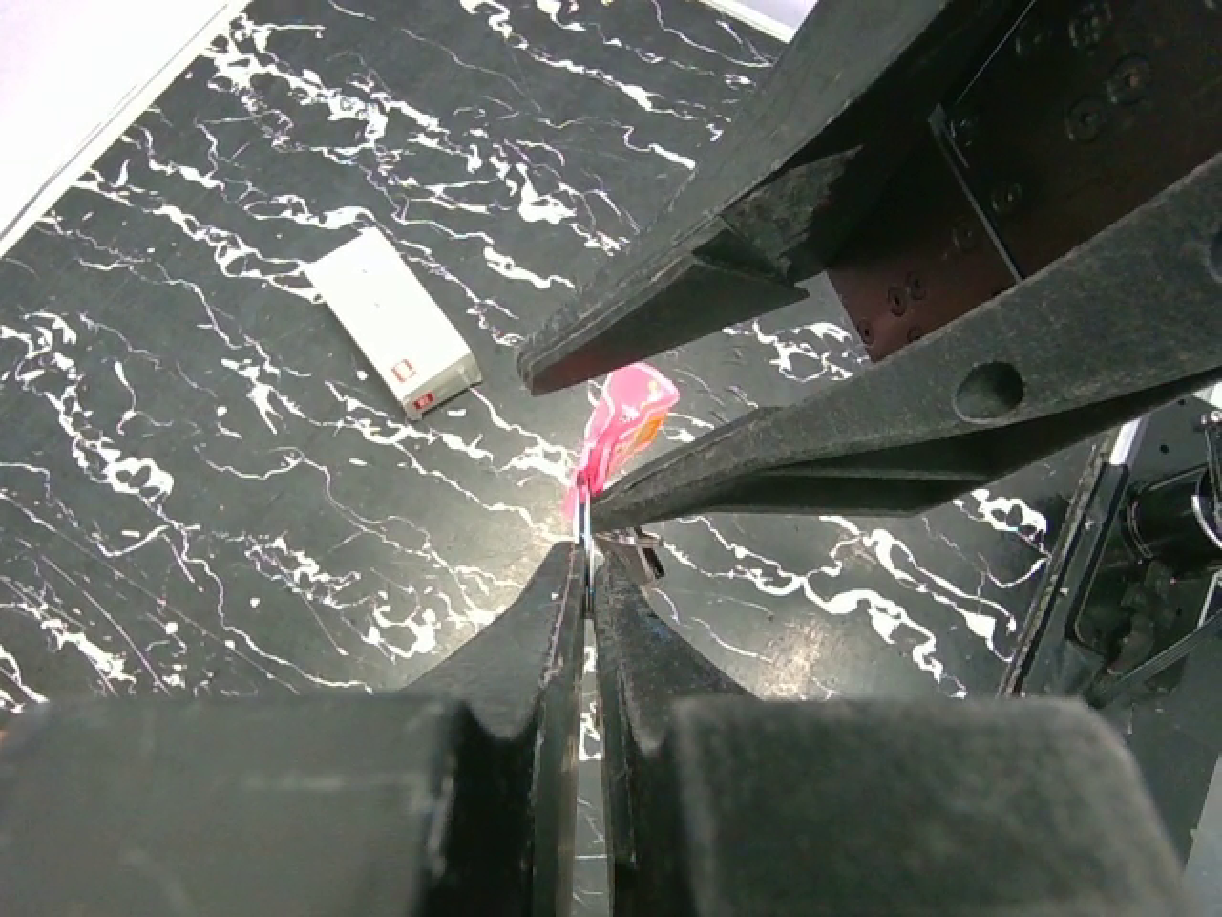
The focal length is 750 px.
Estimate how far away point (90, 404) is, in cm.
47.0
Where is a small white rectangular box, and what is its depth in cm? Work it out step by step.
Pixel: (405, 335)
Edges: (341, 247), (448, 395)
Size in pixels = √((448 - 341)² + (395 - 247)²) = 183 px
Real size ≈ 11.7 cm
Depth = focal length × real size / size in pixels = 750 × 11.7 / 183 = 48.0 cm
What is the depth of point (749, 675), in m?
0.442
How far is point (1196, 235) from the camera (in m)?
0.084
